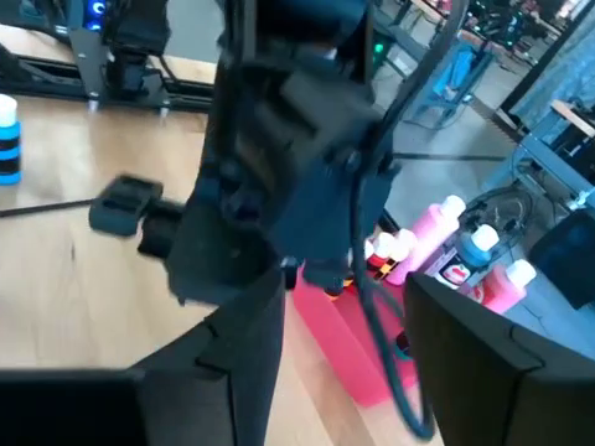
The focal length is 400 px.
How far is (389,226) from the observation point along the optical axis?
70.3cm

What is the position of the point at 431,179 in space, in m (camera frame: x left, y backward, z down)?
(-0.993, -2.926, -0.325)

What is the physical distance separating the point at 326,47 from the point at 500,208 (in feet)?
6.91

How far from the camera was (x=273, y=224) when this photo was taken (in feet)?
0.56

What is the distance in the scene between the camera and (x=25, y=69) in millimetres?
562

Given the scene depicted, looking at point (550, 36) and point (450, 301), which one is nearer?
point (450, 301)

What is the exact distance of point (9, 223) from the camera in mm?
432

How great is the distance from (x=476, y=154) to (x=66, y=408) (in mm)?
4098

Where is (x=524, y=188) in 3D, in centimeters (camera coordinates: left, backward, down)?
(-176.4, -303.8, -26.5)

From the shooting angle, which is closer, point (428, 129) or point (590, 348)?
point (590, 348)

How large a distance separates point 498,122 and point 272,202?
529.2cm

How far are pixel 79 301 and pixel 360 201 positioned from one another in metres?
0.34

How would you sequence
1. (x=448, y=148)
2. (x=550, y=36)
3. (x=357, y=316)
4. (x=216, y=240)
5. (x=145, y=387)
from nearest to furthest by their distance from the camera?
(x=145, y=387) → (x=216, y=240) → (x=357, y=316) → (x=448, y=148) → (x=550, y=36)

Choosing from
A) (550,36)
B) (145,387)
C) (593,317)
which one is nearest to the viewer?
(145,387)

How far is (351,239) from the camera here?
7.57 inches

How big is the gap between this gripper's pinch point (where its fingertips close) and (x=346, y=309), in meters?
0.45

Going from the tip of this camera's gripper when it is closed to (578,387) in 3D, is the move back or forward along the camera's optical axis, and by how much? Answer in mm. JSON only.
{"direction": "back", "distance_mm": 62}

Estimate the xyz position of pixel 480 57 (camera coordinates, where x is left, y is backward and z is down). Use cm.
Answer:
(-158.0, -338.5, -142.8)

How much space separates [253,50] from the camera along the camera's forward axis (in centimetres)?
18.3

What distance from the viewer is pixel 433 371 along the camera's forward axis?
0.09m

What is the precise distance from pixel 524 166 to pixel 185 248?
11.381 feet

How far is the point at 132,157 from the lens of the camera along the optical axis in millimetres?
576

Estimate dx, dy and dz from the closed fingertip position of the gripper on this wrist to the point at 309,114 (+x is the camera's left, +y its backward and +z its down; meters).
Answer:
(0.009, -0.061, -0.063)

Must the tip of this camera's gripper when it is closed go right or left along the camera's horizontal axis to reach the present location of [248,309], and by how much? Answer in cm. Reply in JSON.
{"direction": "left", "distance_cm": 2.4}

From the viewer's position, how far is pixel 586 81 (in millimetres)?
3926

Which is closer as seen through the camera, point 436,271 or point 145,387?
point 145,387
